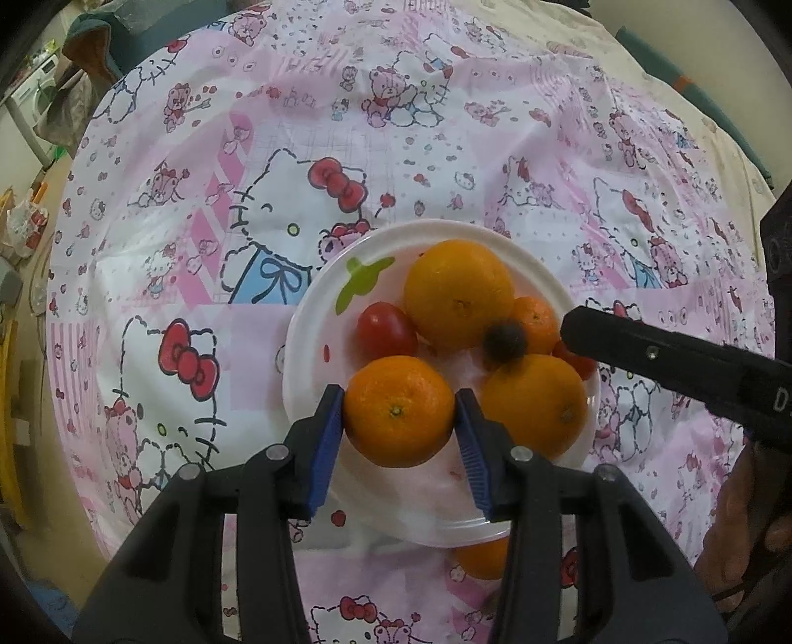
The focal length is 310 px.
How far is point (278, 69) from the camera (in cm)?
23.6
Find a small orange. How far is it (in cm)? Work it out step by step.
Pixel: (397, 401)
Edge pixels: (343, 411), (453, 411)
Size in the image = 453 - 343 = 110 px
Actual size ≈ 4.0 cm
Distance = focal length × actual size / size in the image = 310 × 4.0 / 110 = 11.3 cm
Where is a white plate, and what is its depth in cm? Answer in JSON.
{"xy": [424, 504], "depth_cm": 14.6}
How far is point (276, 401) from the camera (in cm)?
15.3
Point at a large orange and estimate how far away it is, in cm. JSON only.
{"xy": [458, 287], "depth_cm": 15.2}
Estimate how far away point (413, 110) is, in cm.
25.4
